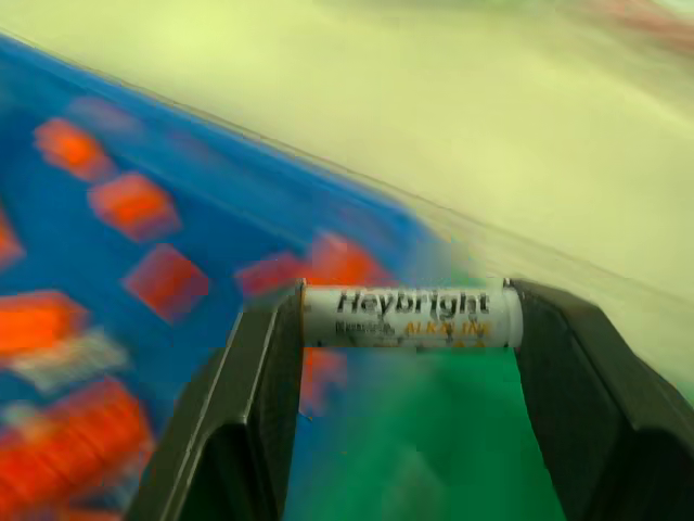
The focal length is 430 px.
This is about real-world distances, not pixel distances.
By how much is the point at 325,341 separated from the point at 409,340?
0.058ft

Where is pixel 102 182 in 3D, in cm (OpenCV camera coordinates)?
(-14.1, -4.6, 25.1)

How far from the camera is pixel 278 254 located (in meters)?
0.22

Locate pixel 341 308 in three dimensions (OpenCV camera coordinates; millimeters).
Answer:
(0, 10, 91)

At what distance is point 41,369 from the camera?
0.20m

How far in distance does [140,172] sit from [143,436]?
150 millimetres

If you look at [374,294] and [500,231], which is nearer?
[374,294]

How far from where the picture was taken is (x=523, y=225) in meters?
0.25

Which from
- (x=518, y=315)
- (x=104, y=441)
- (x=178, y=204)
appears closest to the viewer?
(x=518, y=315)

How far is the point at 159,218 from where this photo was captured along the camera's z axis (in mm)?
239

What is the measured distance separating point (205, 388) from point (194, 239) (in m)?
0.18

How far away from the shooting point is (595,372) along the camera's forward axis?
62 mm

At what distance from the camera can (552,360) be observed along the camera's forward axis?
0.07 m

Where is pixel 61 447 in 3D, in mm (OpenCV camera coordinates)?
(-117, 78, 177)

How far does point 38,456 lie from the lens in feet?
0.57

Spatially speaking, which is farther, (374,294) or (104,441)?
(104,441)

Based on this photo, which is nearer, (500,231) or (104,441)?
(104,441)

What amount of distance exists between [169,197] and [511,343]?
211 mm

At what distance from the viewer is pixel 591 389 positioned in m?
0.06

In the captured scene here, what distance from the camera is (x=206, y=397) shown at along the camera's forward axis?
0.200 ft

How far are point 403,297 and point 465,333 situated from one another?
1.5 cm

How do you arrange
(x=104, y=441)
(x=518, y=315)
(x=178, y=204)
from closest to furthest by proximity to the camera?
(x=518, y=315), (x=104, y=441), (x=178, y=204)

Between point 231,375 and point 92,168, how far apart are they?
0.800 feet
